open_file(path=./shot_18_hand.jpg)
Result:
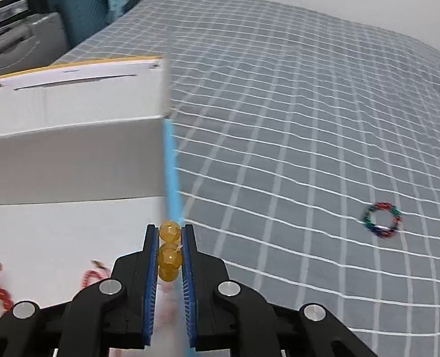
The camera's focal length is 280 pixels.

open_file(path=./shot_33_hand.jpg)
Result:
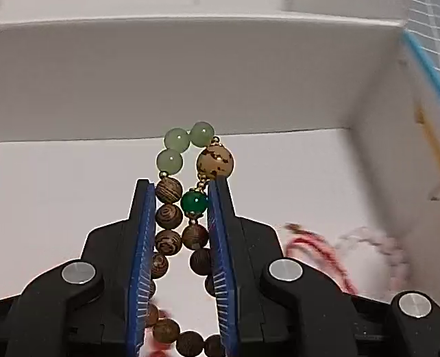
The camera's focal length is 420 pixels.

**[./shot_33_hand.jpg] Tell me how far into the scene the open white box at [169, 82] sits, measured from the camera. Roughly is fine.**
11 inches

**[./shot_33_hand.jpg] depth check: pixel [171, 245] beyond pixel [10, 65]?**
no

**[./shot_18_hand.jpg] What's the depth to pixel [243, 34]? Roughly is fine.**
31 inches

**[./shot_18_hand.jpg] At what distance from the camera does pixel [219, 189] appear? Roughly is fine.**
14 inches

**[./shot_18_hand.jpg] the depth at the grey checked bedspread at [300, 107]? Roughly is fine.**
21 inches

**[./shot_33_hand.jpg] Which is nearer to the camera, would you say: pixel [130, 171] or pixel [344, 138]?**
pixel [130, 171]

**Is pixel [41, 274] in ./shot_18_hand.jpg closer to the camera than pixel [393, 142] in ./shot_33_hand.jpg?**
yes

